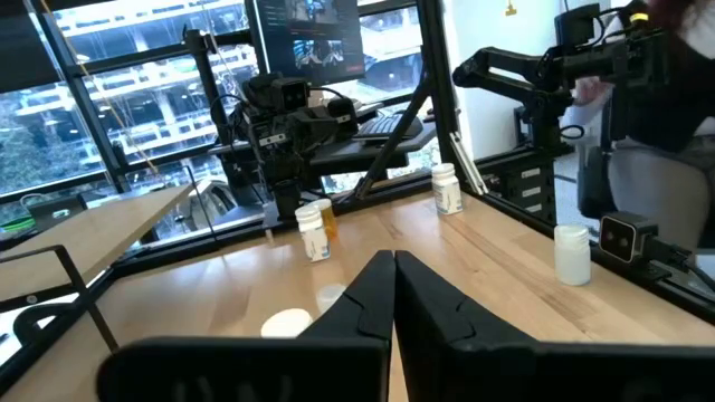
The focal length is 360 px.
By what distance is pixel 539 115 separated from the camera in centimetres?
78.3

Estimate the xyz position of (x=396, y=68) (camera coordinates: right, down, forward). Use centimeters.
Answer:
(28.8, -111.3, 294.7)

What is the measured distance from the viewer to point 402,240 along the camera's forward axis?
0.590 meters

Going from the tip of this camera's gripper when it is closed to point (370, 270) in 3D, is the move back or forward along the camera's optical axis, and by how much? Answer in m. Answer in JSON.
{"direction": "back", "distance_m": 0.022}

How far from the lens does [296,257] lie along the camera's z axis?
0.621m

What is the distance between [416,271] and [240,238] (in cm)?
72.3

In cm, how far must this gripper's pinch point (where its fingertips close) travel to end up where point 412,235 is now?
49.8

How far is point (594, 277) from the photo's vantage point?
1.293ft

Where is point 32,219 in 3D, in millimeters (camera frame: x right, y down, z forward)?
(-1675, 74, 1827)

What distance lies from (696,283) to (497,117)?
9.446 feet

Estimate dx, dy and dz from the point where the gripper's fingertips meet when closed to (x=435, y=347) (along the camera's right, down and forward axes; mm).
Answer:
(2, 4, -50)

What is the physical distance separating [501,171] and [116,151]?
118.93 inches

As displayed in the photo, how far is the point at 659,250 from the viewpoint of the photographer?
0.355 m

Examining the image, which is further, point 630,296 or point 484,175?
point 484,175

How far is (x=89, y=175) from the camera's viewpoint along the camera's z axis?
110.22 inches

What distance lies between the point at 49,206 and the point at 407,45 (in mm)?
2583

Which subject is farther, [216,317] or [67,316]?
[67,316]

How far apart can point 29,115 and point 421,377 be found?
11.814 feet

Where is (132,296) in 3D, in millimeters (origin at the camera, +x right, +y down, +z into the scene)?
(-395, 158, 620)

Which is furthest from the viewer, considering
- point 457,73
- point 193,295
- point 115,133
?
point 115,133

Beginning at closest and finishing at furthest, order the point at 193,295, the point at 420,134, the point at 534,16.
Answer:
the point at 193,295
the point at 420,134
the point at 534,16

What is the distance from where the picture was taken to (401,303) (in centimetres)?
8.2

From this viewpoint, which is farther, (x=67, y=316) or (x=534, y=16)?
(x=534, y=16)

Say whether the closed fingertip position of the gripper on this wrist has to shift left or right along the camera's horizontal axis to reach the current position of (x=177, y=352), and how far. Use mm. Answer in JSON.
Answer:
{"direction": "left", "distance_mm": 28}

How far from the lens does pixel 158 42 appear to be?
8.754ft

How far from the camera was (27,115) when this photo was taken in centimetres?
262.1

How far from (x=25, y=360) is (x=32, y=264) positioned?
0.612 feet
